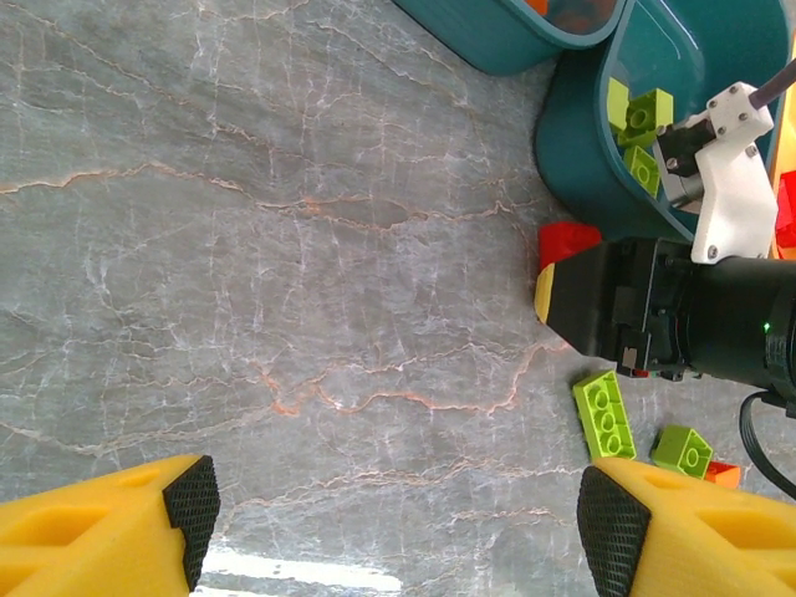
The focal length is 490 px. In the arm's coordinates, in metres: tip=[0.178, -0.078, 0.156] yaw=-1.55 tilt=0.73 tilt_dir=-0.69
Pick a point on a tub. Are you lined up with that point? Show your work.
Tub: pixel (585, 137)
Going straight down, the gripper lands at: (237, 400)
Error right in the picture: about 0.179 m
Error up in the picture: about 0.139 m
Picture right, in the arm's axes = (cos(yaw), sin(yaw)) = (cos(-1.55), sin(-1.55)) = (0.021, -1.000)
Picture up, in the arm's axes = (-sin(yaw), cos(yaw)) = (1.000, 0.021)
Move = error right * picture right + error up * picture up = 0.179 * (0.021, -1.000) + 0.139 * (1.000, 0.021) = (0.143, -0.176) m
New position = tip + move = (0.178, -0.078) + (0.143, -0.176) = (0.321, -0.254) m
Length of the move = sqrt(0.143^2 + (-0.176)^2) = 0.227 m
Lined up (within 0.02 m)? 0.227 >= 0.02, so no
